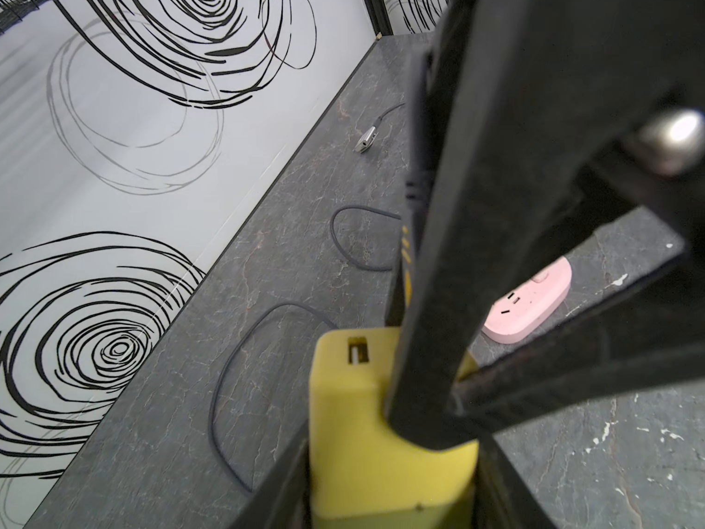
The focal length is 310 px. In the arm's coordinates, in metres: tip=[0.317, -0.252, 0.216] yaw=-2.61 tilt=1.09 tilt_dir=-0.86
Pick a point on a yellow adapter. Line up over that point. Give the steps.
Yellow adapter: pixel (382, 483)
Where the gripper would land: (393, 430)
Gap right in the picture ≈ 0.004 m
Gap up in the picture ≈ -0.013 m
Picture right, in the arm's axes = (cos(yaw), sin(yaw)) = (cos(-2.61), sin(-2.61)) = (-0.862, -0.507)
Picture up, in the arm's axes = (-sin(yaw), cos(yaw)) = (0.507, -0.862)
Move = gap right * picture right + gap up * picture up = 0.004 * (-0.862, -0.507) + (-0.013) * (0.507, -0.862) = (-0.010, 0.009) m
Target = tip + move = (0.317, -0.252) + (-0.010, 0.009) = (0.307, -0.243) m
Distance to move = sqrt((-0.010)^2 + 0.009^2) = 0.013 m
Lined up before the move (within 0.02 m)? 0.013 < 0.02, so yes
